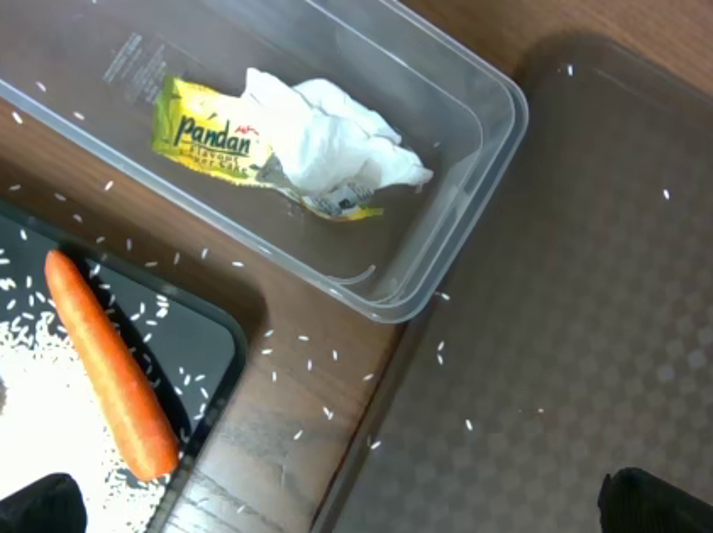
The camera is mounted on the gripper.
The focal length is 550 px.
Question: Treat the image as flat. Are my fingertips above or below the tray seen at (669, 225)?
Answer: below

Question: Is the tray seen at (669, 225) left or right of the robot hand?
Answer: right

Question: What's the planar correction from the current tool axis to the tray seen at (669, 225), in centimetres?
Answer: right: 22.0 / down: 4.2

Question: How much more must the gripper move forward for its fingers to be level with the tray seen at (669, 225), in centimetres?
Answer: 28.6

